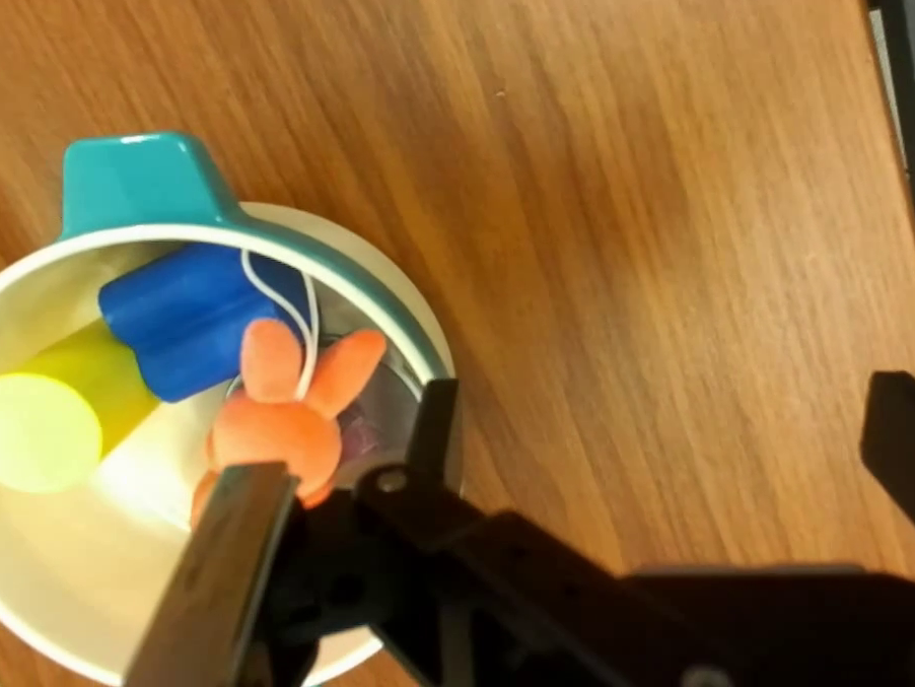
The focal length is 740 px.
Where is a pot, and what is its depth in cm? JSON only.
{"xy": [66, 575], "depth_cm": 20.2}
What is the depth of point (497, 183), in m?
0.221
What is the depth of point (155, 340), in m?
0.186
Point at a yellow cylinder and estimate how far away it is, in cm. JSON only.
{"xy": [34, 433], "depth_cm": 16.8}
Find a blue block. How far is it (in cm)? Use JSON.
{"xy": [198, 322], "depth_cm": 18.5}
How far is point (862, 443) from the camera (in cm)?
16.5
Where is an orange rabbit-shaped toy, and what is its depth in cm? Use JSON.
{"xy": [279, 438], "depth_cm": 19.2}
